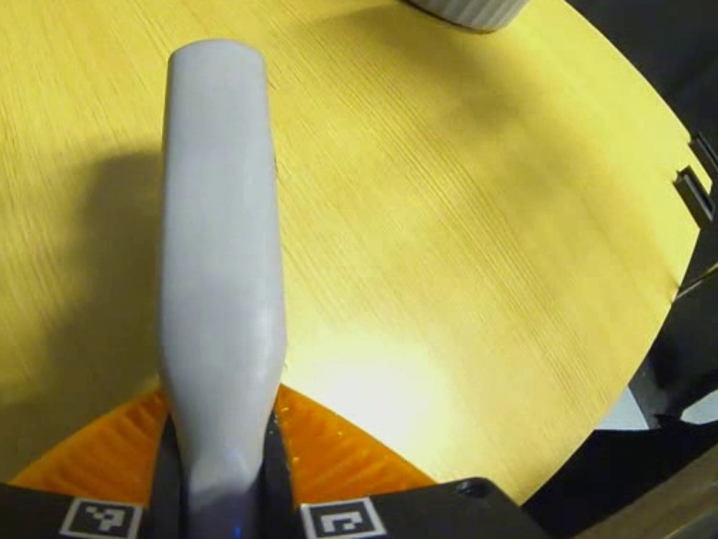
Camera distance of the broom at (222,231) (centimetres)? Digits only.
11.2
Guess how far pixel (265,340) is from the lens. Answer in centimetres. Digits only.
11.1
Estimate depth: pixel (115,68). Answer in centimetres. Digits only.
21.8
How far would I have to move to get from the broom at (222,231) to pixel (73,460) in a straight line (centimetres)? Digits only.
7.9
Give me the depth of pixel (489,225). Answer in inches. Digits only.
12.0
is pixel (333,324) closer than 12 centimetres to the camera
No
